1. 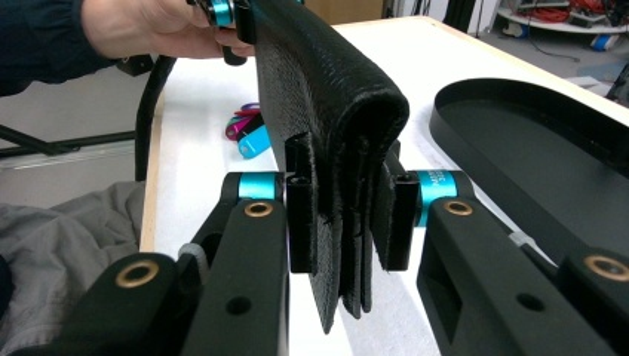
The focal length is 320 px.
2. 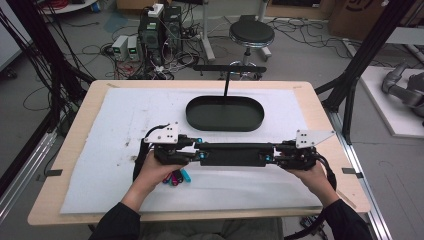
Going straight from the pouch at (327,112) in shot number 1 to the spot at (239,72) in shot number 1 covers 439 millimeters.
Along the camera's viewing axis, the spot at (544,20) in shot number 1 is 2359 millimeters out.
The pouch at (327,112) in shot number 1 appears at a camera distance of 87 millimeters.
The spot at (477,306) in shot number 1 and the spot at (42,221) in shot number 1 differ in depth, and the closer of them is the spot at (477,306) in shot number 1.
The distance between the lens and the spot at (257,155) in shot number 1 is 328 millimeters.
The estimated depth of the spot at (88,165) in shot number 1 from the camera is 1436 millimeters.
